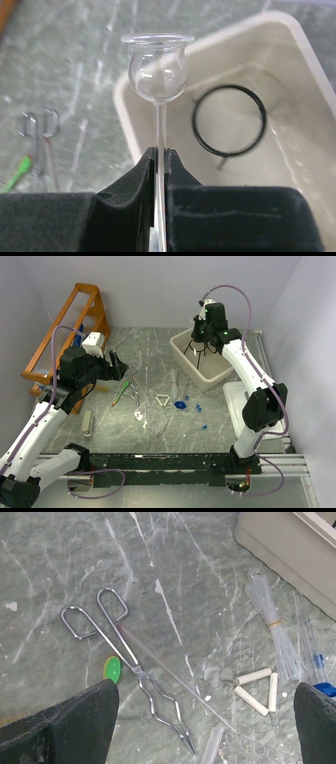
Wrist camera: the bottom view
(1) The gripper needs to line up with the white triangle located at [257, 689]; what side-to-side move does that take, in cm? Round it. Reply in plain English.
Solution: Relative to the jaws, the side-to-side position of the white triangle located at [257, 689] is 6 cm to the right.
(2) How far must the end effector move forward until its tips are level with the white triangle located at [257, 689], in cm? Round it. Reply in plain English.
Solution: Along where the gripper points, the separation between its tips and the white triangle located at [257, 689] is 16 cm.
